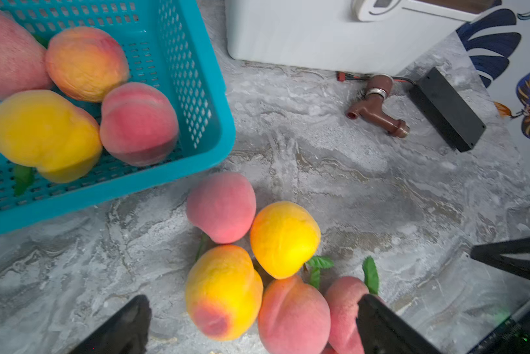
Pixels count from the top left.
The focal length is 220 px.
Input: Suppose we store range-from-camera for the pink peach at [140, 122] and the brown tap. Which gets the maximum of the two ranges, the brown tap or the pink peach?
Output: The brown tap.
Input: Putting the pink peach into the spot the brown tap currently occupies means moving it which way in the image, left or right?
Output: Right.
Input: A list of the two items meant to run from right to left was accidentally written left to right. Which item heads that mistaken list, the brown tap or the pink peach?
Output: The pink peach.
